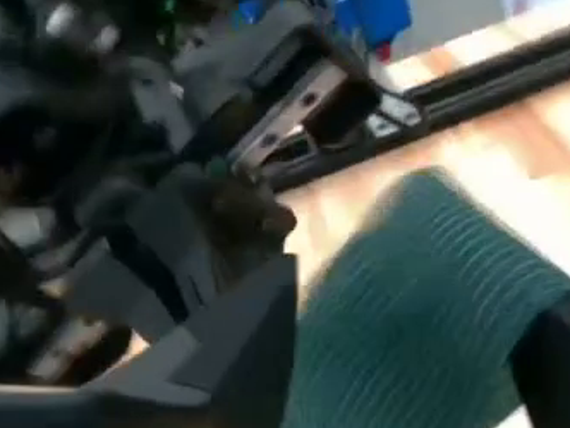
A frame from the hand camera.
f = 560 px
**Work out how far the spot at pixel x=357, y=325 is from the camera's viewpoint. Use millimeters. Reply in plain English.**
The spot at pixel x=357, y=325 appears at a camera distance of 104 mm.

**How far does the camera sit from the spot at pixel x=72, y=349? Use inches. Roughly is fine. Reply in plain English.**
Looking through the camera, the spot at pixel x=72, y=349 is about 9 in away.

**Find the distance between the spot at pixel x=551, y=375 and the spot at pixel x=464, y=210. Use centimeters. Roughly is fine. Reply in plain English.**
In the real scene, the spot at pixel x=551, y=375 and the spot at pixel x=464, y=210 are separated by 3 cm, point to point.

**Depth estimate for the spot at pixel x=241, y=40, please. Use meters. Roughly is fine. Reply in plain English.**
In camera coordinates, the spot at pixel x=241, y=40 has a depth of 0.18 m.

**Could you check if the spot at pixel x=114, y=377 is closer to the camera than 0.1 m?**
yes

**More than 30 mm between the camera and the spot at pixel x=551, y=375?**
yes

